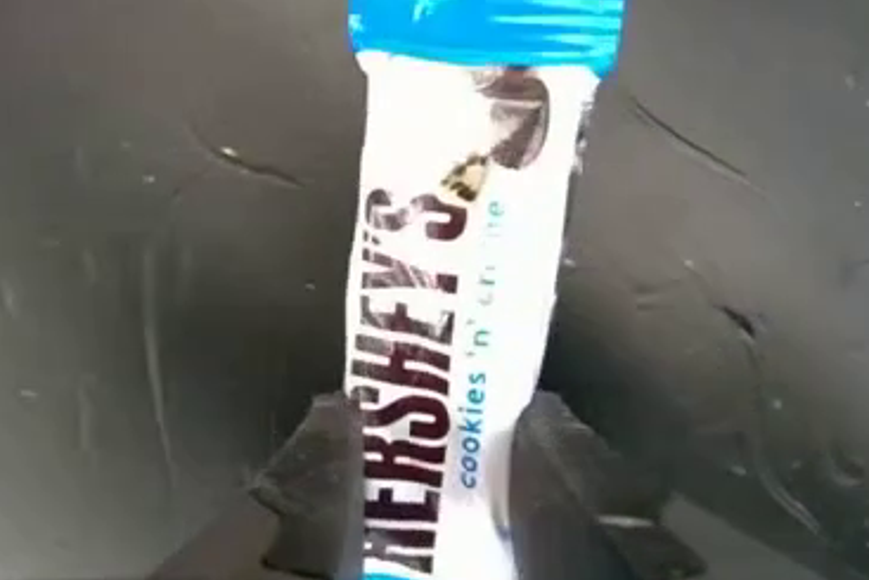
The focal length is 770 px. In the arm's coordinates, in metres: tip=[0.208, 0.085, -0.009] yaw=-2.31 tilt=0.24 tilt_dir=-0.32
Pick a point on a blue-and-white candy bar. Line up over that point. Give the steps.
Blue-and-white candy bar: at (465, 237)
Where the gripper would land: (445, 433)
Gap right in the picture ≈ 0.002 m
Gap up in the picture ≈ 0.028 m
Picture right, in the arm's axes = (cos(yaw), sin(yaw)) = (cos(-2.31), sin(-2.31)) = (-0.674, -0.739)
Picture up, in the arm's axes = (-sin(yaw), cos(yaw)) = (0.739, -0.674)
Move = gap right · picture right + gap up · picture up = 0.002 · (-0.674, -0.739) + 0.028 · (0.739, -0.674) = (0.019, -0.020) m
Target = tip + move = (0.208, 0.085) + (0.019, -0.020) = (0.227, 0.065) m
Length of the move = √(0.019² + (-0.020)²) = 0.028 m
Lined up to begin with (within 0.02 m)? 0.028 ≥ 0.02, so no
